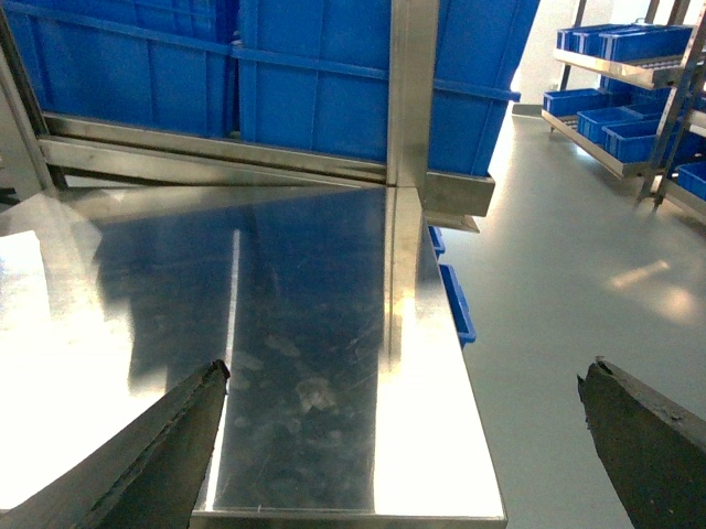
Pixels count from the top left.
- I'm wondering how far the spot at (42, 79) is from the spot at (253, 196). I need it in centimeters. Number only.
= 47.2
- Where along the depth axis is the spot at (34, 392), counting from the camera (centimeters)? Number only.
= 33.7
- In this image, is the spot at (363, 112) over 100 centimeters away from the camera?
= No.
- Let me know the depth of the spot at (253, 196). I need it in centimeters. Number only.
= 71.3
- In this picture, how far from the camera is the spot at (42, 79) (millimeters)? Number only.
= 802
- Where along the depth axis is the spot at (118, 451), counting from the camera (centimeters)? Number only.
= 7.3
